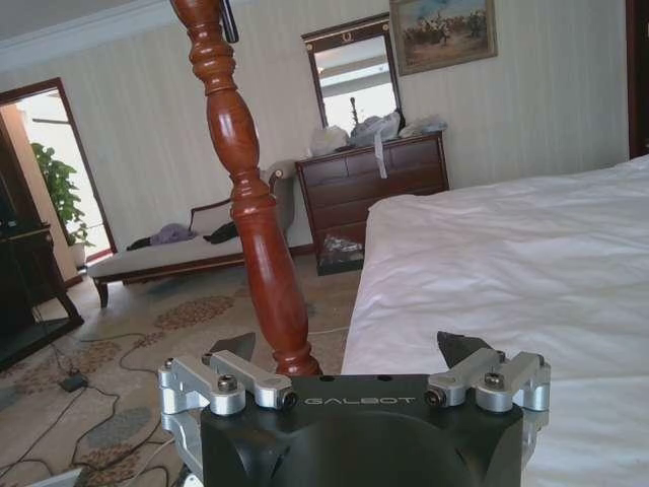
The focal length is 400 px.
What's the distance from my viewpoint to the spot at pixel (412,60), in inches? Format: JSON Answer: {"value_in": 132.5}
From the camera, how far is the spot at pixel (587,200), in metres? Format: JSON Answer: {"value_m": 1.104}
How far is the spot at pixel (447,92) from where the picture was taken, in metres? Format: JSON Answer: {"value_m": 3.413}
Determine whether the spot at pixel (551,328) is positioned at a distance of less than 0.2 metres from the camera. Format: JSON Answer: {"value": false}
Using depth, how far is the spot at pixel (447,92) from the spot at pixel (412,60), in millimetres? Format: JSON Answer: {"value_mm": 408}
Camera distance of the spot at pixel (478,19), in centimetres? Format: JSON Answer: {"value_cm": 324.1}
